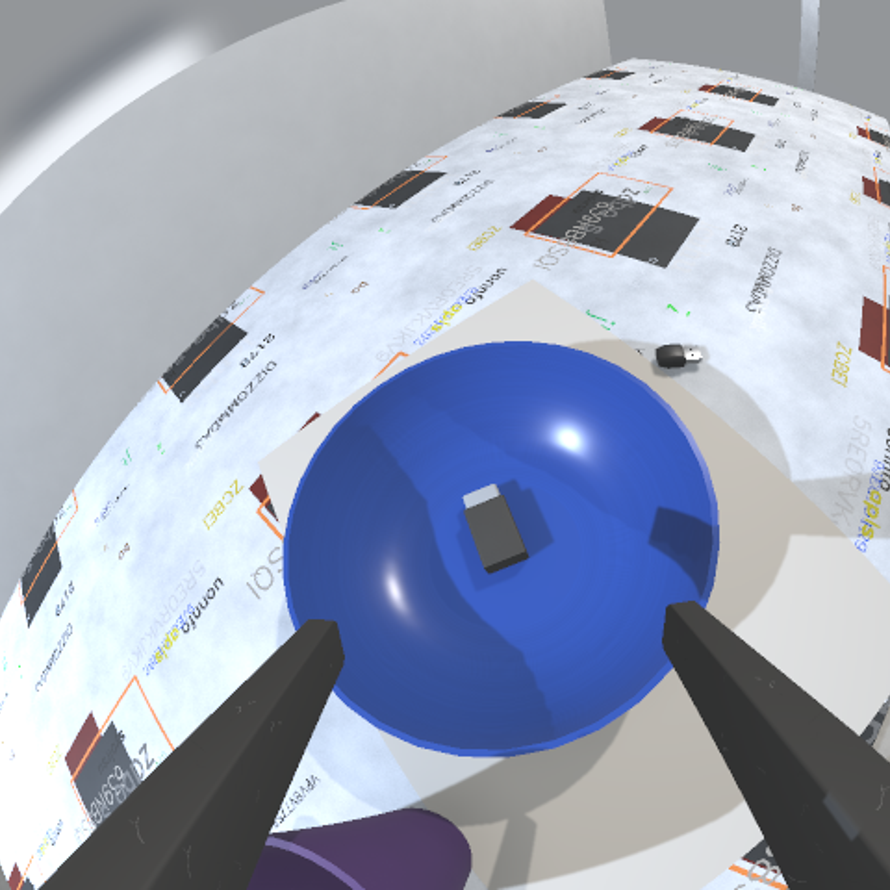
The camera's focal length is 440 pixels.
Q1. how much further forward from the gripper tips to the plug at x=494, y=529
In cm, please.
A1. 11.1 cm.

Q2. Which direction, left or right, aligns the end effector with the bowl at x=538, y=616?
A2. Right.

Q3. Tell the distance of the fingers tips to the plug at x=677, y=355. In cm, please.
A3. 22.0 cm.

